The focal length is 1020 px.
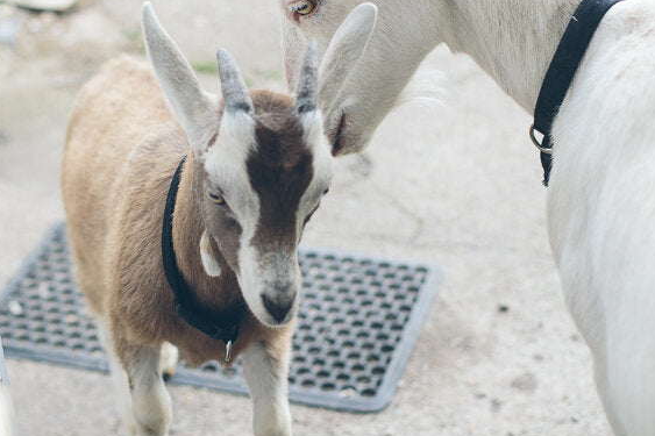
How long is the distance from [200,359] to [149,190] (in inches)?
19.4

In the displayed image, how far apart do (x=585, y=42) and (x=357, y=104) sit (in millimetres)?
648

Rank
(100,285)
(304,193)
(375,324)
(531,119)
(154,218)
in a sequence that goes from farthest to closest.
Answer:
1. (531,119)
2. (375,324)
3. (100,285)
4. (154,218)
5. (304,193)

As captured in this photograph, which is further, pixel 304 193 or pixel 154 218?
pixel 154 218

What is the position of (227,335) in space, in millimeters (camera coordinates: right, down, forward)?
(-254, 298, 2598)

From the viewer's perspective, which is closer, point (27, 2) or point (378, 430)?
point (378, 430)

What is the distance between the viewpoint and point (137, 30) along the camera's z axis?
597cm

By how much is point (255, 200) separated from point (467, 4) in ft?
2.88

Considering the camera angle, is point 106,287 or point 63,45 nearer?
point 106,287

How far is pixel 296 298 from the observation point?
7.42 ft

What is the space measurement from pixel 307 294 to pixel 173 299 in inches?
59.8

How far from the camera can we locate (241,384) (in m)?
3.73

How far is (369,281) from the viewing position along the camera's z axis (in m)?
4.22

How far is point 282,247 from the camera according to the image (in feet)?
7.27

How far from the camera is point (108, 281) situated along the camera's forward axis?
9.32 feet

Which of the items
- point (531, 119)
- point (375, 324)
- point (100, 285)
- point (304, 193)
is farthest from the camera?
point (531, 119)

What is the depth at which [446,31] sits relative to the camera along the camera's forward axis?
276cm

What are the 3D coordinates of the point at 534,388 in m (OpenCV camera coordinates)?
(0.73, 0.60, 3.67)

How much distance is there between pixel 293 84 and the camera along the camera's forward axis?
2783 mm

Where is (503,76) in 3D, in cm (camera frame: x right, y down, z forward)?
(46, -37, 270)

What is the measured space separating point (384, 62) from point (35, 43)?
3.70 meters

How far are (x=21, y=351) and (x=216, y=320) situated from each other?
1555 mm

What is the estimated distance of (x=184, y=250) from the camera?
2.59m
